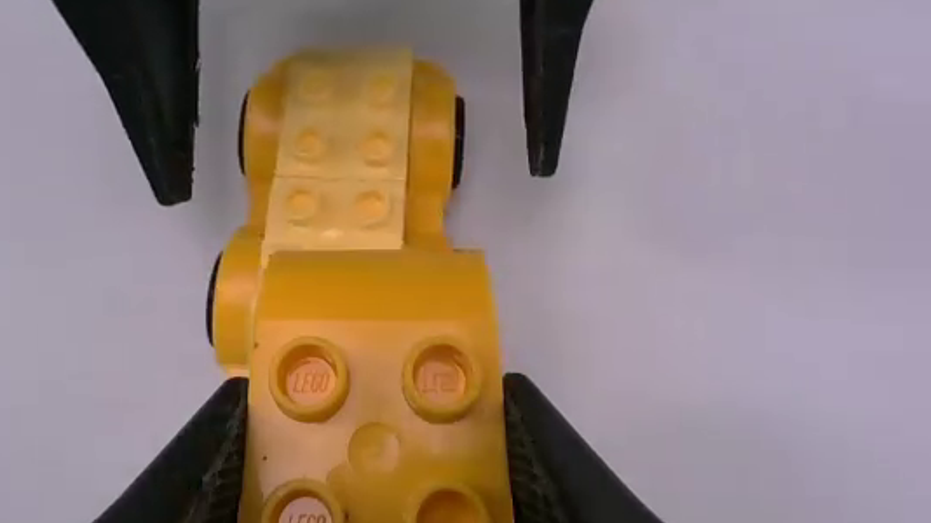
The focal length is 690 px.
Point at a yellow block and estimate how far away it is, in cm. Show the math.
Pixel: (375, 448)
Edge pixels: (250, 412), (501, 412)
Apparent span = 501 - 250 = 251 px
Real span ~ 3.1 cm
Distance = focal length * real span / apparent span = 690 * 3.1 / 251 = 8.5 cm
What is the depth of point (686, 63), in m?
0.22
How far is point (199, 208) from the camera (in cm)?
20.2
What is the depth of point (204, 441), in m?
0.07
